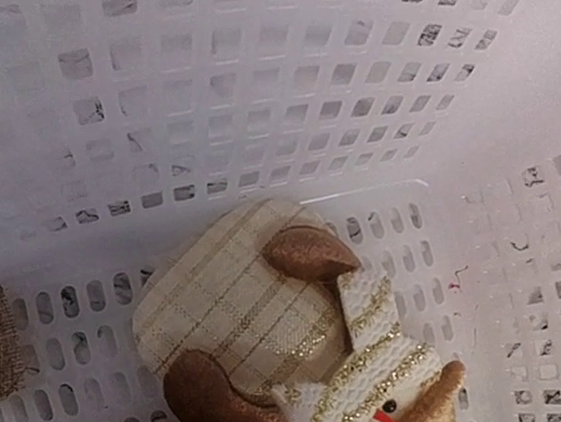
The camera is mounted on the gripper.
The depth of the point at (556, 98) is 111 mm.
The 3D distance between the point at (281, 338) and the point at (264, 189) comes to 50 mm.
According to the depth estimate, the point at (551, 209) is 124 mm from the camera.
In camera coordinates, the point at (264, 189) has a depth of 142 mm.
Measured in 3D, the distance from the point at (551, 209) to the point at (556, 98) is 38 mm.
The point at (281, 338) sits 122 mm from the camera.
